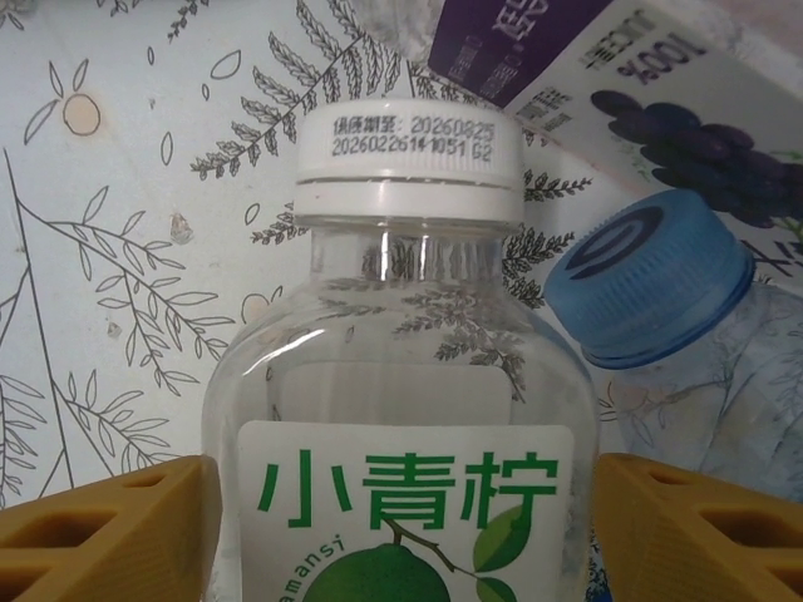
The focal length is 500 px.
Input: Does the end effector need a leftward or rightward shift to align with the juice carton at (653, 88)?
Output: It's right for the juice carton at (653, 88).
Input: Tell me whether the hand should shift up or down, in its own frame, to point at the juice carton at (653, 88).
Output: For pointing at the juice carton at (653, 88), the required vertical shift in gripper coordinates is up.
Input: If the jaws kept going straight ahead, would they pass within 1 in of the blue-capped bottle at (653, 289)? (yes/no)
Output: No.
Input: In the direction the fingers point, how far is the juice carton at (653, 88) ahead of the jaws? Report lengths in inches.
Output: Still 0.3 in.
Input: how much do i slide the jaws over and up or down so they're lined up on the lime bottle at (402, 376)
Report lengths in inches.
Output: 0.0 in to the left and 1.2 in up, roughly.
